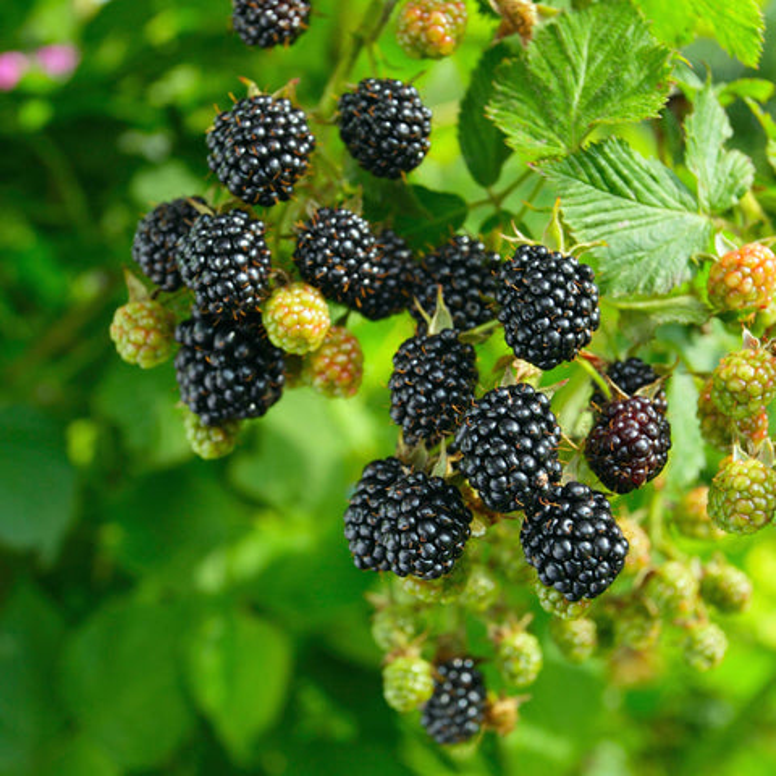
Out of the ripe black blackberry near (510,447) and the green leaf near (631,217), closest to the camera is the ripe black blackberry.
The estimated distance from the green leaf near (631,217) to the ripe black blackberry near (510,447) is 6.7 cm.
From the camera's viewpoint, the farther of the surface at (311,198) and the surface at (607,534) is the surface at (311,198).
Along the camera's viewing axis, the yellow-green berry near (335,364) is 26.3 cm out.
